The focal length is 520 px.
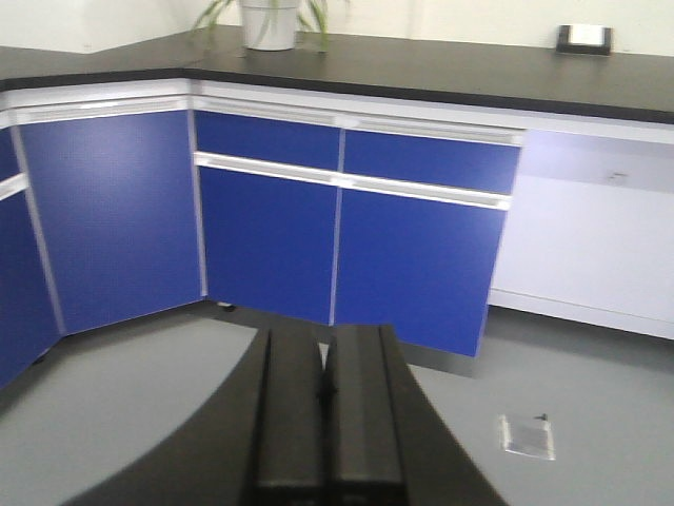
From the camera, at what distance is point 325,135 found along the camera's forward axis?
120.5cm

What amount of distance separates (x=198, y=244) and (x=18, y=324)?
0.468 m

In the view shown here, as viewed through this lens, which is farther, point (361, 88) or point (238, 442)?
point (361, 88)

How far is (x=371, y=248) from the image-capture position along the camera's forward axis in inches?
50.94

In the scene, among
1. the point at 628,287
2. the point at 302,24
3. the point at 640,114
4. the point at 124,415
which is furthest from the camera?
the point at 302,24

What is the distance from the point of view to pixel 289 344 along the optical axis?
111 mm

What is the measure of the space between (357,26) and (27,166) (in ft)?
3.584

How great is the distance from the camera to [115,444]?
1.164 m

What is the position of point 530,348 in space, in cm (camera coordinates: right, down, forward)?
(60.1, 34.3, 152.1)

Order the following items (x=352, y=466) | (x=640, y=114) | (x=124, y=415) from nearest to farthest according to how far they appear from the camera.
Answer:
(x=352, y=466) < (x=640, y=114) < (x=124, y=415)

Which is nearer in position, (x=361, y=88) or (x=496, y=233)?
(x=361, y=88)

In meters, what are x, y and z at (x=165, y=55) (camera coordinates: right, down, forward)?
(-0.409, -0.453, 1.349)

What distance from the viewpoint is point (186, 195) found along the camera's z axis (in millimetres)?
1384

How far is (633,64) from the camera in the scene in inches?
53.59

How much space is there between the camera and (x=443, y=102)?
3.475ft

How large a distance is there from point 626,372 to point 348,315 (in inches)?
30.87

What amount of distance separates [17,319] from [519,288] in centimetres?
137.3

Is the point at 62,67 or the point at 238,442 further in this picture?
the point at 62,67

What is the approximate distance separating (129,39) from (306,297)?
34.90 inches

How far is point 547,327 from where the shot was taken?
1615 mm

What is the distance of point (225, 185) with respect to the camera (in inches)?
53.32

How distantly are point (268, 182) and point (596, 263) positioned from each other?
963 mm

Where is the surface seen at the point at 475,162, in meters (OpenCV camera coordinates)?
(0.327, -0.146, 1.124)
